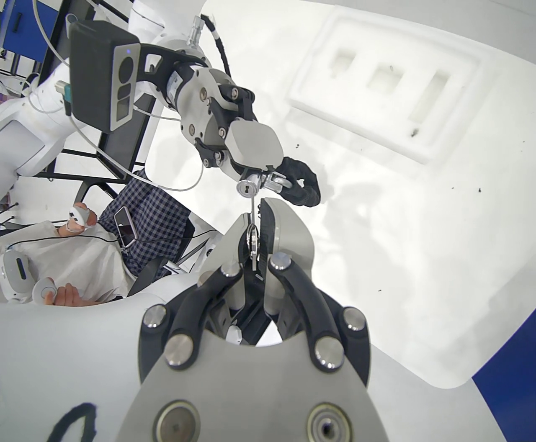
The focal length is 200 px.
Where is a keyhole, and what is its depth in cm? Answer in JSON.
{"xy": [247, 188], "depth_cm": 16.6}
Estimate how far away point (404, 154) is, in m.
0.37
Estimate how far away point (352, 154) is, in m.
0.41
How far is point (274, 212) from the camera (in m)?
0.11
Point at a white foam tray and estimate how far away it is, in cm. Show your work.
Position in the image: (360, 113)
Edge pixels: (367, 138), (418, 24)
Apparent span = √((418 - 367)² + (138 - 24)²) = 125 px
Actual span ≈ 22.4 cm
Depth = focal length · actual span / apparent span = 200 · 22.4 / 125 = 35.8 cm
